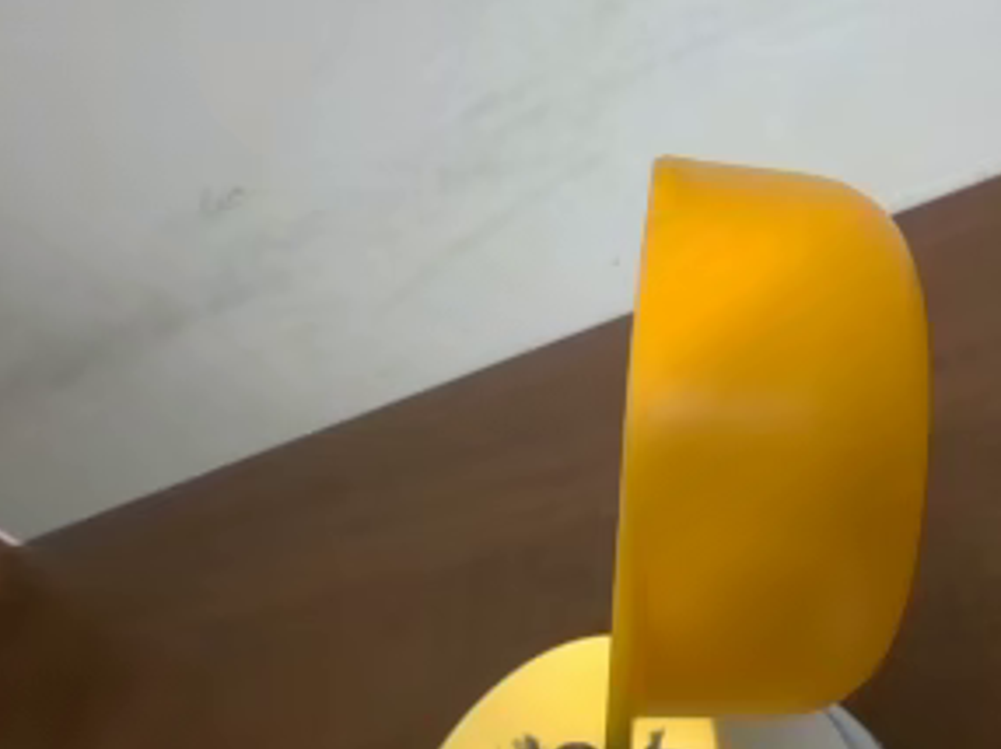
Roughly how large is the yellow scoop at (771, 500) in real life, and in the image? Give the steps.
Physical size ~ 5.0 cm
Endpoints: (757, 711), (793, 176)
Size in pixels = sqrt((793 - 757)**2 + (711 - 176)**2) = 536 px
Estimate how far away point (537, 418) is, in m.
0.63
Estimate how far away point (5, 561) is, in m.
1.00
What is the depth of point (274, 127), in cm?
60.1
